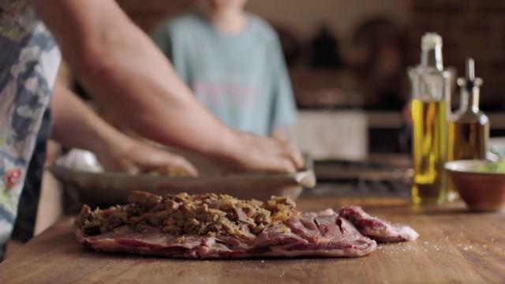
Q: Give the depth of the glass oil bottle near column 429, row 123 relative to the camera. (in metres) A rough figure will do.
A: approximately 1.9 metres
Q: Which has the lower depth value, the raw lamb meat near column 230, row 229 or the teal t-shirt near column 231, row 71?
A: the raw lamb meat
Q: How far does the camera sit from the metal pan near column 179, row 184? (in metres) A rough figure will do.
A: approximately 1.8 metres
